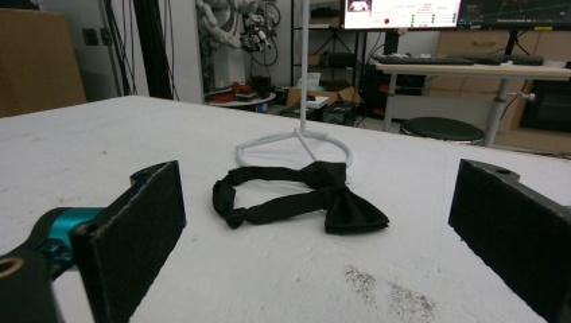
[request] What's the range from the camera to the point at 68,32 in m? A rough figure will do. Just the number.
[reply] 1.7
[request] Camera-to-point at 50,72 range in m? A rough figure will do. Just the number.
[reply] 1.6
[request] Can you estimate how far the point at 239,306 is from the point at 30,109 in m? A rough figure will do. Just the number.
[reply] 2.0
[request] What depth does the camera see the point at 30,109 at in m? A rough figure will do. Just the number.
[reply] 1.6
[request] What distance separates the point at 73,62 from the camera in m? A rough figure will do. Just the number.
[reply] 1.7
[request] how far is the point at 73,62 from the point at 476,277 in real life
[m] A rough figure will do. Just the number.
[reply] 2.2
